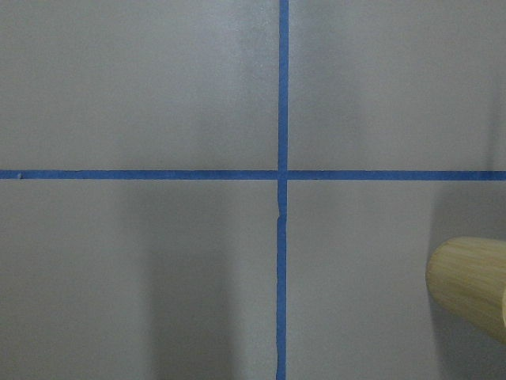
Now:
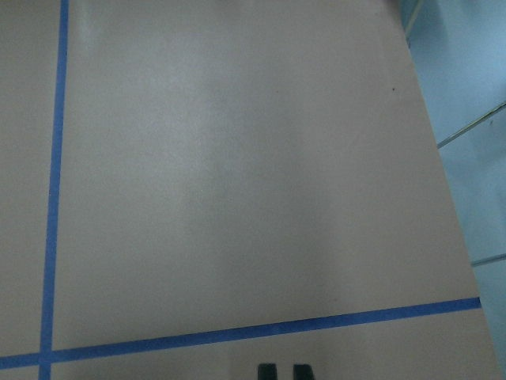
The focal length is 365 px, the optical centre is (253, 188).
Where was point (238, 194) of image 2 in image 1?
[453, 53]
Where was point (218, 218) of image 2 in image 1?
[432, 74]
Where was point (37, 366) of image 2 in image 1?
[276, 180]
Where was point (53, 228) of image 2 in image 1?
[284, 70]
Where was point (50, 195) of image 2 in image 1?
[280, 39]
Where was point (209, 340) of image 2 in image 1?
[417, 177]
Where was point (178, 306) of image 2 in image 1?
[391, 147]
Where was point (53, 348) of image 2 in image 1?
[288, 169]
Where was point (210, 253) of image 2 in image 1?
[423, 105]
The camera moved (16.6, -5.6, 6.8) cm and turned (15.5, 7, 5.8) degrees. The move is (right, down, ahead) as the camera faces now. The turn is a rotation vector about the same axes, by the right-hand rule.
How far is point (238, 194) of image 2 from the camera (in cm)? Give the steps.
In image 1: (453, 53)
Lens distortion: small
Without the rotation = (453, 53) rotated by (-15.5, -7, -5.8) degrees = (380, 147)
Parallax in x = 380 - 238 = 142 px
Pixels from centre = 380 - 253 = 127 px
Depth = (focal length × move right - pixels from centre × move ahead) / parallax = (365 × 16.6 - 127 × 6.8) / 142 = (6059 - 863.6) / 142 = 5195.4 / 142 = 36.6 cm
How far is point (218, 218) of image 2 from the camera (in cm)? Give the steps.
In image 1: (432, 74)
Lens distortion: small
Without the rotation = (432, 74) rotated by (-15.5, -7, -5.8) degrees = (366, 166)
Parallax in x = 366 - 218 = 148 px
Pixels from centre = 366 - 253 = 113 px
Depth = (focal length × move right - pixels from centre × move ahead) / parallax = (365 × 16.6 - 113 × 6.8) / 148 = (6059 - 768.4) / 148 = 5290.6 / 148 = 35.7 cm
